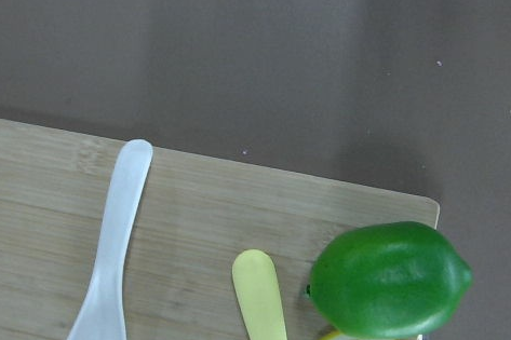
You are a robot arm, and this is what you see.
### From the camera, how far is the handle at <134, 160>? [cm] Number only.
25.7

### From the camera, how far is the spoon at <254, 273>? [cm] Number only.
25.0

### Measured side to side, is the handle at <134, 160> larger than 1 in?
no

